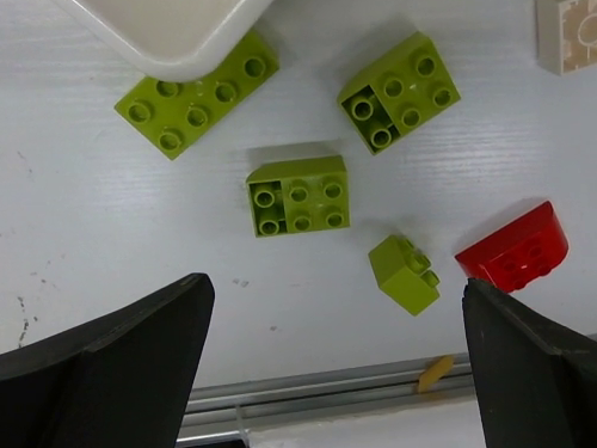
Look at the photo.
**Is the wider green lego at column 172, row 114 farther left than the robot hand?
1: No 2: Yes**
2: Yes

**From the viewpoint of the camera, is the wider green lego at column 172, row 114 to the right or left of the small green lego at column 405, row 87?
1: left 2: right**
1: left

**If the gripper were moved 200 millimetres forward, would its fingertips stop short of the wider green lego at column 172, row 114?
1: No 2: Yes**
1: No

